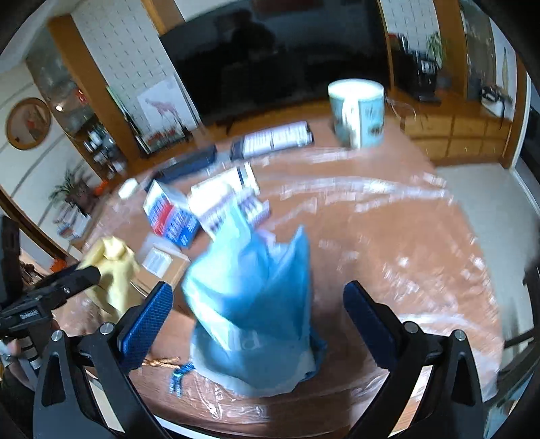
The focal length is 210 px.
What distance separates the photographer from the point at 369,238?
0.610 feet

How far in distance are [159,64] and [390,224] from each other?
1827mm

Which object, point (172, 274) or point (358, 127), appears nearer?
point (172, 274)

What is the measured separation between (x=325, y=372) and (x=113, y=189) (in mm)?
1871

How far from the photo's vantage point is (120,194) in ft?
1.378

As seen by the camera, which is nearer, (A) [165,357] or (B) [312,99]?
(A) [165,357]

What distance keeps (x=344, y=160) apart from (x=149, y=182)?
36.9cm

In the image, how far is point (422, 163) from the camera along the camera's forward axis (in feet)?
0.705

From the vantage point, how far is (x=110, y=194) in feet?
4.566

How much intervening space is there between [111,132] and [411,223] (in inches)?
77.62

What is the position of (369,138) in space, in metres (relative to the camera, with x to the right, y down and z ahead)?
(0.160, -0.129, 0.251)

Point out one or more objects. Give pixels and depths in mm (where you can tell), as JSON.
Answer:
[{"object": "turquoise patterned mug", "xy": [357, 111], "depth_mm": 220}, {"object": "crumpled light-blue plastic bag", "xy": [253, 293]}]

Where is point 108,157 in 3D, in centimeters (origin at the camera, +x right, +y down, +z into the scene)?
(-141.0, -64.8, 148.3)

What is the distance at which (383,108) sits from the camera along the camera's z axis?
0.219 metres

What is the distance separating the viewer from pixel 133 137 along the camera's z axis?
1.477 metres

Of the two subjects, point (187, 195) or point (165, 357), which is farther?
point (187, 195)

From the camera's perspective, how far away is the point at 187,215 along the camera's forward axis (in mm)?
233

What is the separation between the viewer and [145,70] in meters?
1.126
